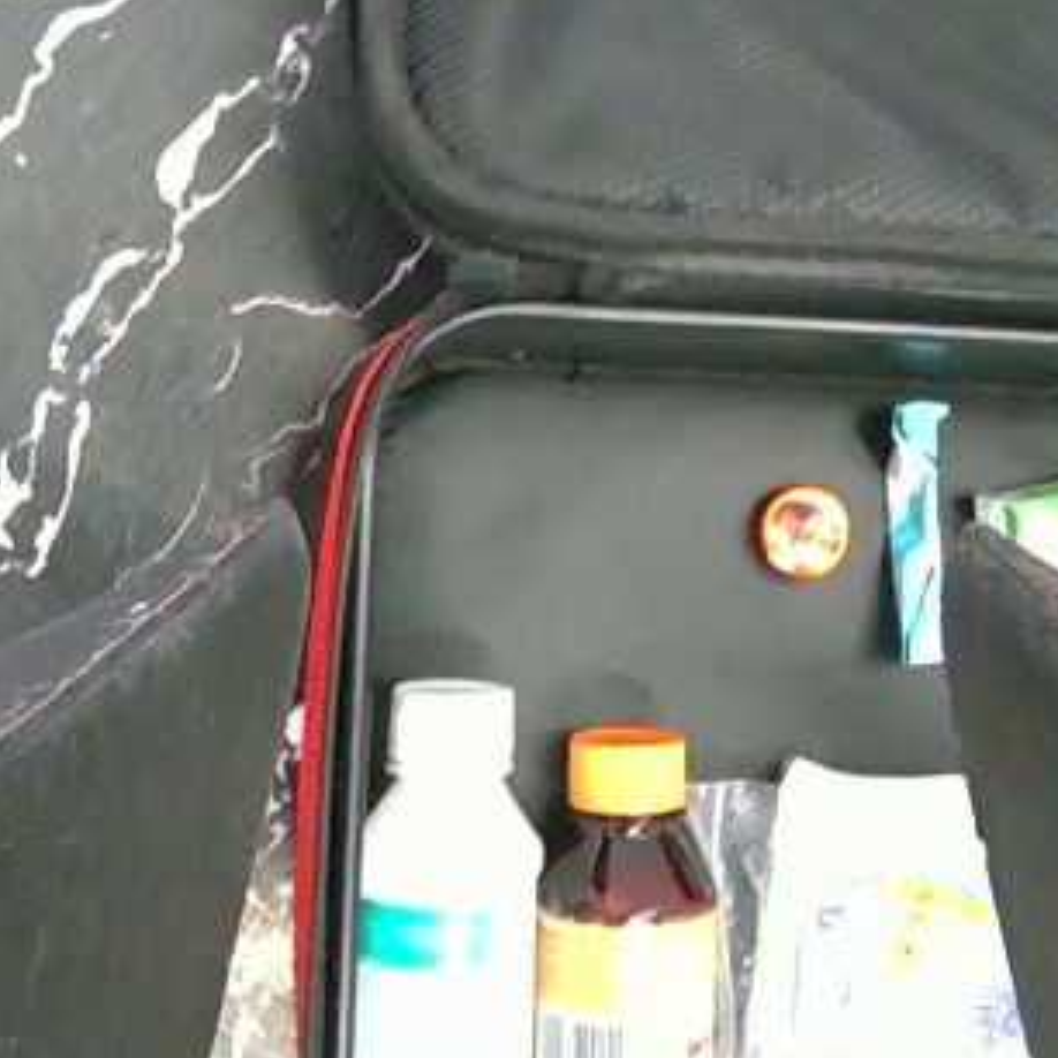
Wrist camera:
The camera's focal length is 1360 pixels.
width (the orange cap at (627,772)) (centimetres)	2.8
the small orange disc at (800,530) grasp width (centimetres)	2.8
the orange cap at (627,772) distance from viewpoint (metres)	0.323
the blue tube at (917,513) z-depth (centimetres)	37.4
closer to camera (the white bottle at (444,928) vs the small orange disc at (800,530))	white bottle
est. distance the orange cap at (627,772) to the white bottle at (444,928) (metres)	0.054
